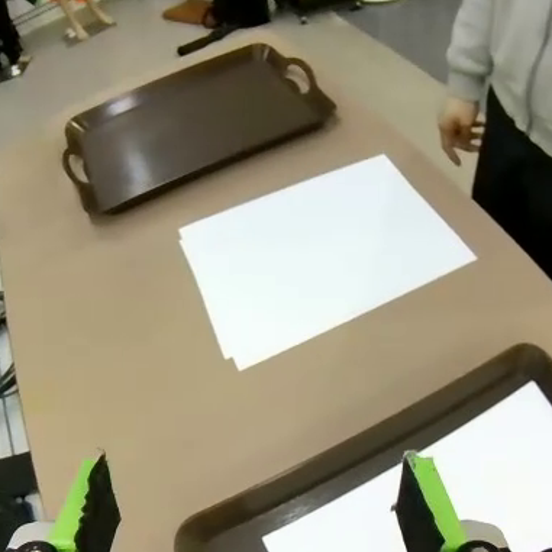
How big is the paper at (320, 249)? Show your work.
Physical size: about 29.7 cm
Endpoints: (204, 302), (425, 202)
Size in the image = sqrt((425 - 204)^2 + (302 - 202)^2) = 243 px
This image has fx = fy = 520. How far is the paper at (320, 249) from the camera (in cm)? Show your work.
Depth = focal length * physical size / size in the image = 520 * 29.7 / 243 = 63.6 cm
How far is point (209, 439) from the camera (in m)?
0.498
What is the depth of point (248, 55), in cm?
86.4
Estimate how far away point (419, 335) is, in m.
0.519
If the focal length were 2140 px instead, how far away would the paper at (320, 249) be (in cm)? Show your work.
Depth = focal length * physical size / size in the image = 2140 * 29.7 / 243 = 261.6 cm
